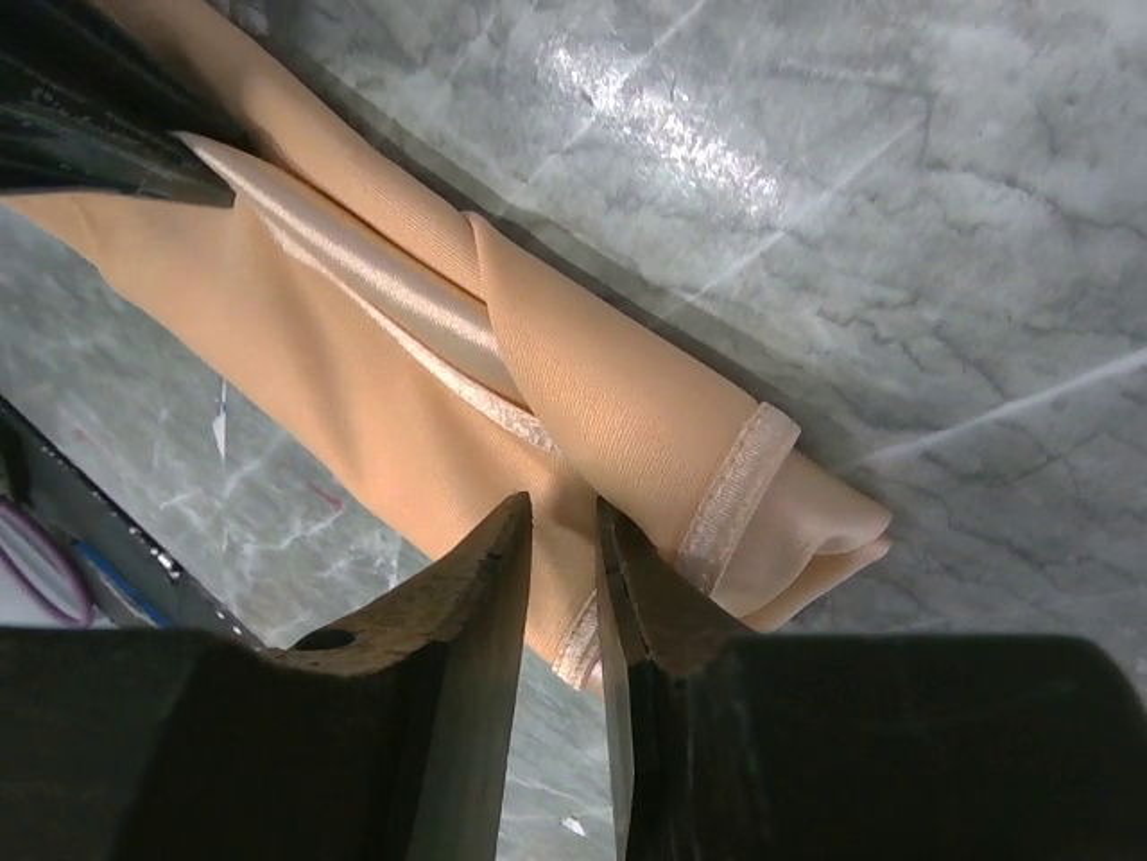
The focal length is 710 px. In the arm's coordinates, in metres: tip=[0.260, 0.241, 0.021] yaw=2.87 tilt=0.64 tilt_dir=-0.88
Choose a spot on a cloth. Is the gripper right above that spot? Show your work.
Cloth: pixel (448, 372)
Where the gripper would land: (562, 514)
Error right in the image ≈ -0.027 m
Error up in the image ≈ 0.027 m
Image right, in the arm's axes = (cos(yaw), sin(yaw)) = (cos(2.87), sin(2.87)) = (-0.963, 0.268)
Image up, in the arm's axes = (-sin(yaw), cos(yaw)) = (-0.268, -0.963)
Move = error right × image right + error up × image up = -0.027 × (-0.963, 0.268) + 0.027 × (-0.268, -0.963) = (0.019, -0.033) m
New position = tip + move = (0.260, 0.241) + (0.019, -0.033) = (0.279, 0.208) m
Length of the move = √(0.019² + (-0.033)²) = 0.038 m
Lined up (within 0.02 m)? 0.038 ≥ 0.02, so no
